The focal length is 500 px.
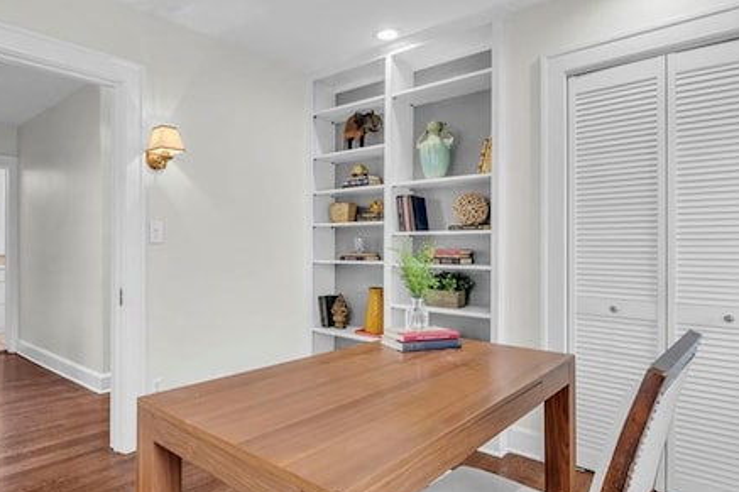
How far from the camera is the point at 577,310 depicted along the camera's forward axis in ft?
9.05

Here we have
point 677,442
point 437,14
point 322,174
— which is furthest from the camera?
point 322,174

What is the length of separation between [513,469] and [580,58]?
2.12 m

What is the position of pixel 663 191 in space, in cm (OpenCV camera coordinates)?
(133, -25, 252)

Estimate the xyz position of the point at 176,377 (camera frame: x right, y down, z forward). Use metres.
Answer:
(-1.16, 0.79, 2.86)

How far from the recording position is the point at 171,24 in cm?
284

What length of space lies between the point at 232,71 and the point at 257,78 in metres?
0.22

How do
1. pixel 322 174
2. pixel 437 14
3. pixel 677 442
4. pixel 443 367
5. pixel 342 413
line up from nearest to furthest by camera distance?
1. pixel 342 413
2. pixel 443 367
3. pixel 677 442
4. pixel 437 14
5. pixel 322 174

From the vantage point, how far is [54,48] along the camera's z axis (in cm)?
229

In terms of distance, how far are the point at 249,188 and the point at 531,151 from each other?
1.75 meters

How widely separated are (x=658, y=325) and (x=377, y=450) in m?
2.09

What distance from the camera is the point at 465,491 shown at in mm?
1319

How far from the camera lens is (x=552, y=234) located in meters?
2.78

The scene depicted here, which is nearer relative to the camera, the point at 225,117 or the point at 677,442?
the point at 677,442

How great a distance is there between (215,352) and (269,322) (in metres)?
0.49

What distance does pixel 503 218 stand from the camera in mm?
2929

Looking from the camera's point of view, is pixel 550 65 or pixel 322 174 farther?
pixel 322 174

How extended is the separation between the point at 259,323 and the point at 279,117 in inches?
58.3

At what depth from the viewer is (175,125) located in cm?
286

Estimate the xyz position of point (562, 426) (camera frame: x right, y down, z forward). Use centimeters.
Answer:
(65, 62, 182)

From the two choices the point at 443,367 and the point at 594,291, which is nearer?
the point at 443,367

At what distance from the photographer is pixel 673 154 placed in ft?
8.21

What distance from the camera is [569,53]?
2.74 m
